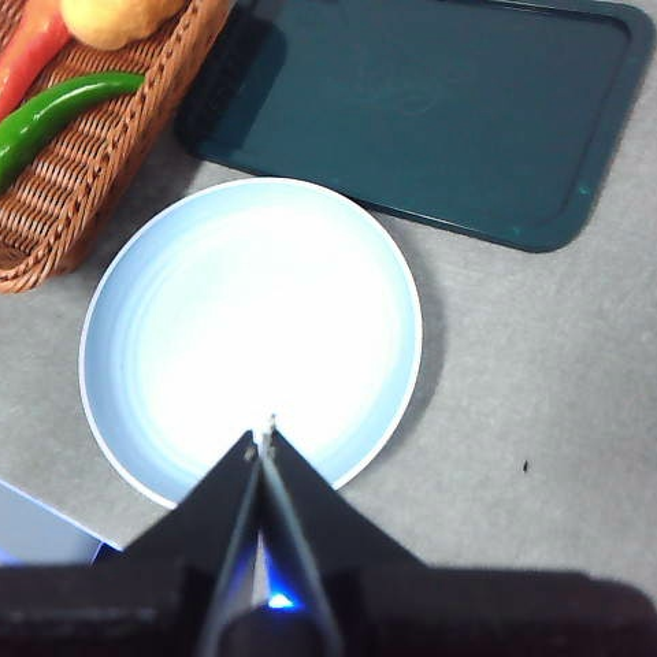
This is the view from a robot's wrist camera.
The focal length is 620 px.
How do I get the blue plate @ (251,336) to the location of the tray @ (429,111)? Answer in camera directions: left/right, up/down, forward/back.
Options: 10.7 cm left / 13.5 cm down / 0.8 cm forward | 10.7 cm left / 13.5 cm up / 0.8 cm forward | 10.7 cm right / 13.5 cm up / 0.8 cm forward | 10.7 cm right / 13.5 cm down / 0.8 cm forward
10.7 cm right / 13.5 cm up / 0.8 cm forward
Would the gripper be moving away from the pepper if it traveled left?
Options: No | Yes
No
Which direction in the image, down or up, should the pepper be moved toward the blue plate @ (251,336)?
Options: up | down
down
